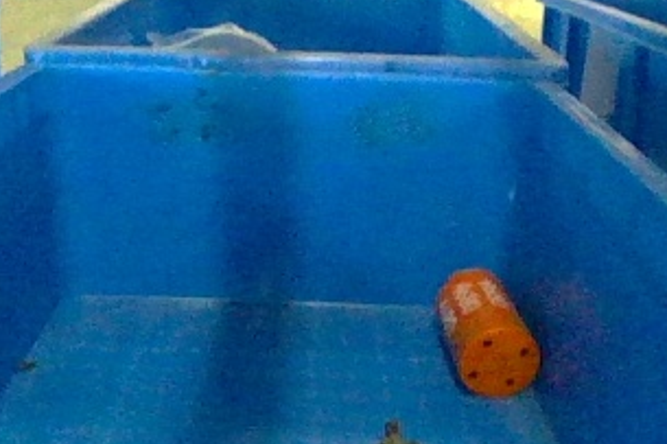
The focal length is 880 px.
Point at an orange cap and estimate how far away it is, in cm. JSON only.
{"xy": [488, 333], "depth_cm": 47.7}
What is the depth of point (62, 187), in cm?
55.4
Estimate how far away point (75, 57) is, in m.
0.53
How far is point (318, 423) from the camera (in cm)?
47.1
